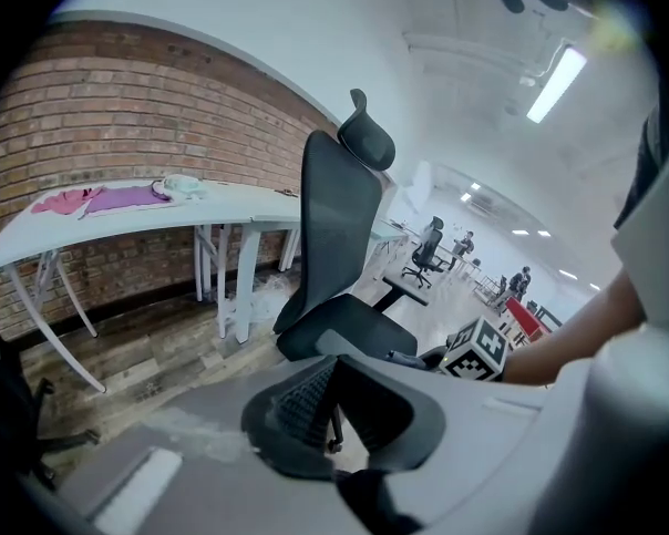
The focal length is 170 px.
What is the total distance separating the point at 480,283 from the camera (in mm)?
4032

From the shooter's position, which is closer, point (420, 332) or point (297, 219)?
point (297, 219)

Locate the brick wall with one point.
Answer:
(117,115)

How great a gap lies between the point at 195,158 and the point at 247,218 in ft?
1.962

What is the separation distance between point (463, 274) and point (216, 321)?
5.717m

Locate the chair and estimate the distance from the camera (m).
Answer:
(337, 226), 0.470 m

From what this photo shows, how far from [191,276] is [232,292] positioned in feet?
0.995

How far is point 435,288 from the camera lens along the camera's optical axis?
3.007m

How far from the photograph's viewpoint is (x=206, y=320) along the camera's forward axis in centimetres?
83.2

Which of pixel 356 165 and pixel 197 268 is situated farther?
pixel 197 268

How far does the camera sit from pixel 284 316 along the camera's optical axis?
487mm

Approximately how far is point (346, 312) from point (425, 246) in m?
2.340

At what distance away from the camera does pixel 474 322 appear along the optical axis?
7.79 inches

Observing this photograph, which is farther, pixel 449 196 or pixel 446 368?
pixel 449 196

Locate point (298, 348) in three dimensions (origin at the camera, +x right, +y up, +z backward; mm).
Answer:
(-112, -251, -479)

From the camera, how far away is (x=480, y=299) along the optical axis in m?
3.910

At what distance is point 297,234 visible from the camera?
1494mm

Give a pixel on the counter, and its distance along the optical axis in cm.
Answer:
(238, 219), 44.3 cm

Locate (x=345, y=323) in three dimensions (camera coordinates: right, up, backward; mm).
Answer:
(43, -229, -654)

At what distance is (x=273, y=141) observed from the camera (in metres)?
0.881
